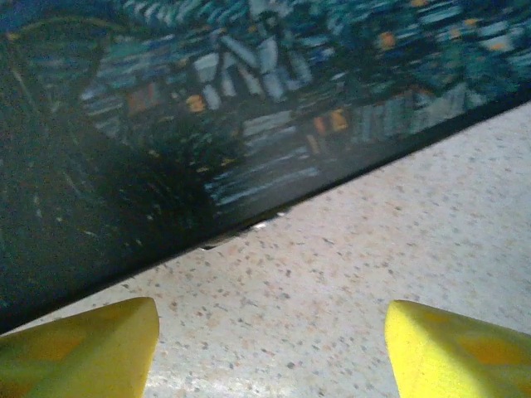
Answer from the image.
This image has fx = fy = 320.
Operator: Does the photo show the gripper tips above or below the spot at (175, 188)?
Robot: below
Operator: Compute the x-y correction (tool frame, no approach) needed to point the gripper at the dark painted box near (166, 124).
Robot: 2.1 centimeters left, then 5.7 centimeters up
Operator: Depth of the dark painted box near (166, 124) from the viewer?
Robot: ~6.4 centimeters
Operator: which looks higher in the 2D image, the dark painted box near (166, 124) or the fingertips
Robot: the dark painted box near (166, 124)
